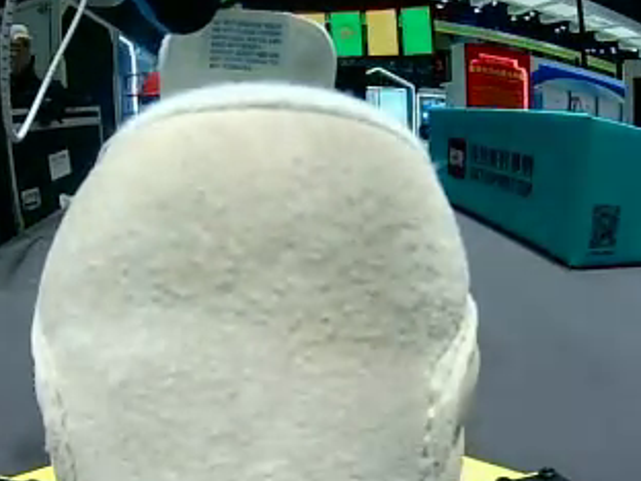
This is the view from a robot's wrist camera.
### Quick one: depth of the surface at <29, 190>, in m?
1.783

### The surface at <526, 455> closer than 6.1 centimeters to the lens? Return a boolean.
False

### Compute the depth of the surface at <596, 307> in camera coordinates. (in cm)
28.2

